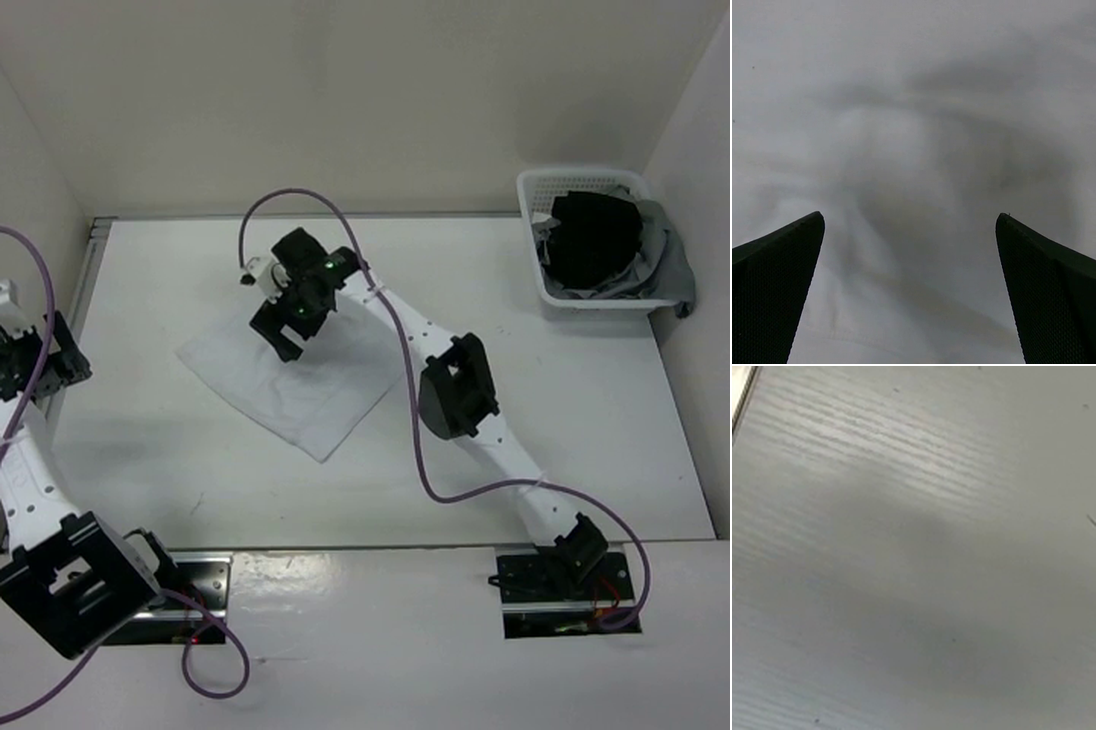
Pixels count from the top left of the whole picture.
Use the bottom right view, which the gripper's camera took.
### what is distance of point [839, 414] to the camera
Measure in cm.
~31.8 cm.

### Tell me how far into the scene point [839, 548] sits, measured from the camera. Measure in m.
~0.324 m.

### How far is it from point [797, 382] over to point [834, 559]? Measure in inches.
~3.3 in.

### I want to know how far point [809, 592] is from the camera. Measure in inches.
~12.8 in.

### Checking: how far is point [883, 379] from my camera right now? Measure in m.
~0.317 m.

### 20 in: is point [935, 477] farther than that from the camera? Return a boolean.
False

